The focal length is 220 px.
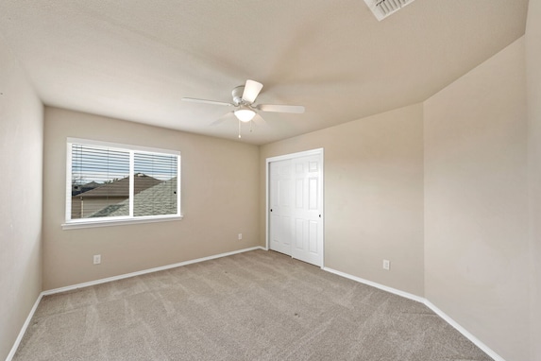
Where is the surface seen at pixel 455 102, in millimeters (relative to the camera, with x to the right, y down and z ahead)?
(1813, -760, 2189)

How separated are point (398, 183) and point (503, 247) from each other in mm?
1224

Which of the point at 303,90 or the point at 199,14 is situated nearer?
the point at 199,14

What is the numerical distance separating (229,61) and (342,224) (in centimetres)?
277

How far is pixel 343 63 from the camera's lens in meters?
1.85

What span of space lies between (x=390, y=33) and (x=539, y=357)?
2.25 metres

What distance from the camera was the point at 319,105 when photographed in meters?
2.73

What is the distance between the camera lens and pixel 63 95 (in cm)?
237

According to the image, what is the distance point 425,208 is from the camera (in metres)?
2.62

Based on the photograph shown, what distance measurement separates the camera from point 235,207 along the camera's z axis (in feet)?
14.9

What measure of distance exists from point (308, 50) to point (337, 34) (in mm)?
227

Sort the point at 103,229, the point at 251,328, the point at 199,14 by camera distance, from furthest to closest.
the point at 103,229
the point at 251,328
the point at 199,14

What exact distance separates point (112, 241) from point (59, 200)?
839mm

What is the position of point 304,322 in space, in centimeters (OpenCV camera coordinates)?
(34, 144, 214)

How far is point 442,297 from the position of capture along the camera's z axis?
7.56ft

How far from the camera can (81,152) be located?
2.92 meters

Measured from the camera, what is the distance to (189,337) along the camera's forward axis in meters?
1.90

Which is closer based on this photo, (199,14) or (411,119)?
(199,14)

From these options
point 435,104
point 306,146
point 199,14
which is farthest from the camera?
point 306,146

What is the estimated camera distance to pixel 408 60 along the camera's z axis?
1.83 meters

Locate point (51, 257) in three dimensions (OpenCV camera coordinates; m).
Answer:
(-2.79, 0.98, 2.63)

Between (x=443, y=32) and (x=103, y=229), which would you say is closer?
(x=443, y=32)

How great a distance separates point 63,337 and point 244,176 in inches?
136
